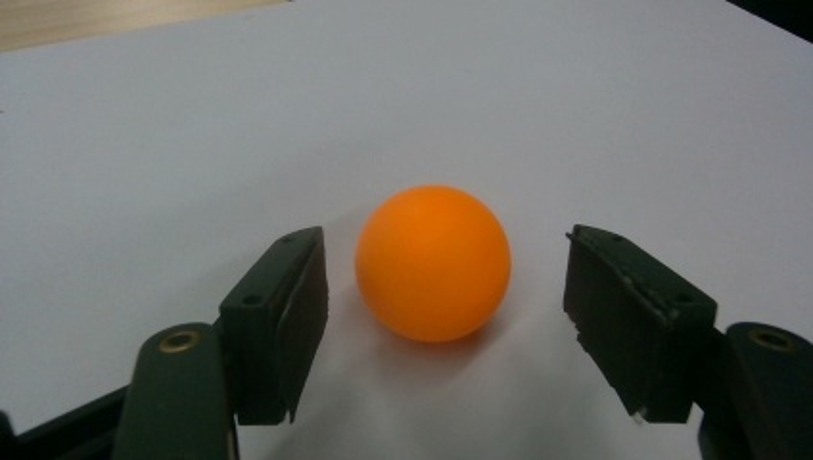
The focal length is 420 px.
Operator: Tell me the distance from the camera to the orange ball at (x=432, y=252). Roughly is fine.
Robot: ~9 cm.
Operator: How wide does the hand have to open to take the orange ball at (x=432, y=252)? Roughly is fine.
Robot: ~4 cm.
